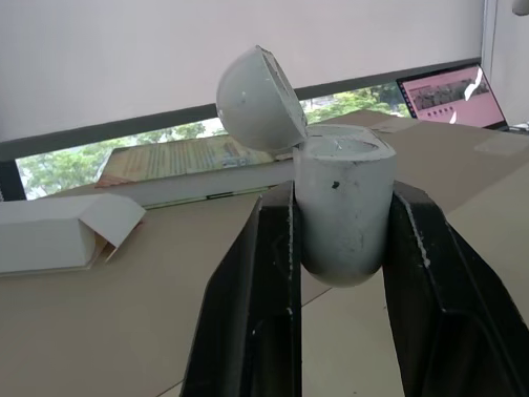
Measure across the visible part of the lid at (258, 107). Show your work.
Physical size ~ 1.9 cm
Opposite edges: (234, 62), (281, 150)
Apparent size = sqrt((281 - 234)**2 + (150 - 62)**2) = 100 px
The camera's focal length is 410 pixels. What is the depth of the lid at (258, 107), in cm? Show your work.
Distance = focal length * physical size / apparent size = 410 * 1.9 / 100 = 7.8 cm
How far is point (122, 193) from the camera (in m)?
0.434
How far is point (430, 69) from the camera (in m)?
1.173
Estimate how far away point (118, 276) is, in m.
0.322
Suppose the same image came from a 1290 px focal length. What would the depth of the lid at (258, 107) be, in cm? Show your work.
Distance = focal length * physical size / apparent size = 1290 * 1.9 / 100 = 24.5 cm
